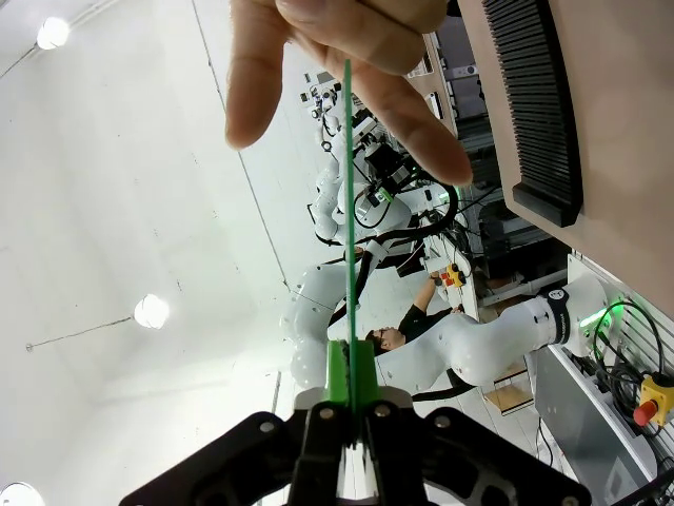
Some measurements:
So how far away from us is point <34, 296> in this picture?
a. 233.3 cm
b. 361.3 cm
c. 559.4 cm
b
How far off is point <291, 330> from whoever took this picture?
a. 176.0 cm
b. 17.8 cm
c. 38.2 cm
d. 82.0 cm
d
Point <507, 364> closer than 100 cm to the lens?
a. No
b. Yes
b
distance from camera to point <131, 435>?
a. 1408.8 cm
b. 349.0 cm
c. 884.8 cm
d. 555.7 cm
b
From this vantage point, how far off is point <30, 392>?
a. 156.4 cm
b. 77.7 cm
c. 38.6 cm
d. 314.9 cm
d
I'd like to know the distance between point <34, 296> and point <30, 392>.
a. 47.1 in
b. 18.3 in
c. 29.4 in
a
